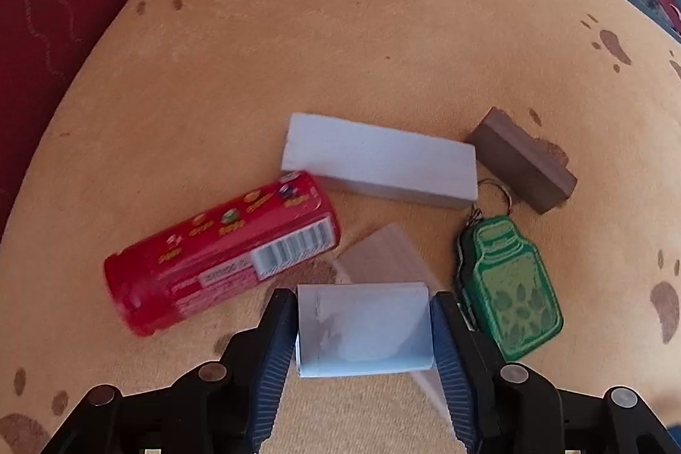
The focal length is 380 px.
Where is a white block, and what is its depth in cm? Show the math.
Location: (361, 158)
Endpoints: (285, 143), (477, 180)
Size in the image = sqrt((477 - 285)**2 + (180 - 143)**2) = 196 px
Actual size ~ 8.9 cm
Distance = focal length * actual size / size in the image = 380 * 8.9 / 196 = 17.3 cm
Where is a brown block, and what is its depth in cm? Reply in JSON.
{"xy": [503, 147], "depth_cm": 17.8}
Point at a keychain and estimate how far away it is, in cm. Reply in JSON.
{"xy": [503, 288], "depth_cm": 15.5}
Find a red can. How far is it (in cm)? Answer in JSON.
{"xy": [212, 256], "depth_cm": 12.6}
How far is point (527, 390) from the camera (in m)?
0.072
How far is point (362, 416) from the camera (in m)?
0.143
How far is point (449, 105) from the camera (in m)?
0.206
